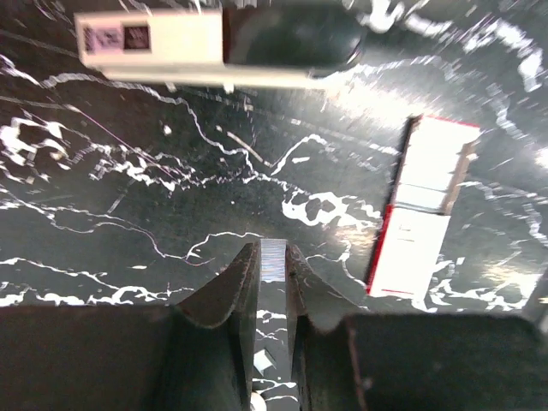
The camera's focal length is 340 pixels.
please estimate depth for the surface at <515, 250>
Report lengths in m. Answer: 0.244 metres.
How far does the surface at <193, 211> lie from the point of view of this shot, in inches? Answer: 9.2 inches.
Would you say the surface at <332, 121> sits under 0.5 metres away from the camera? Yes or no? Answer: Yes.
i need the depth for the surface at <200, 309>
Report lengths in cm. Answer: 7.6 centimetres.
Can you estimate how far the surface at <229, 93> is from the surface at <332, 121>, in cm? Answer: 6.9 centimetres.
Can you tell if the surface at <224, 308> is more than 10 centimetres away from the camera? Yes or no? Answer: No.
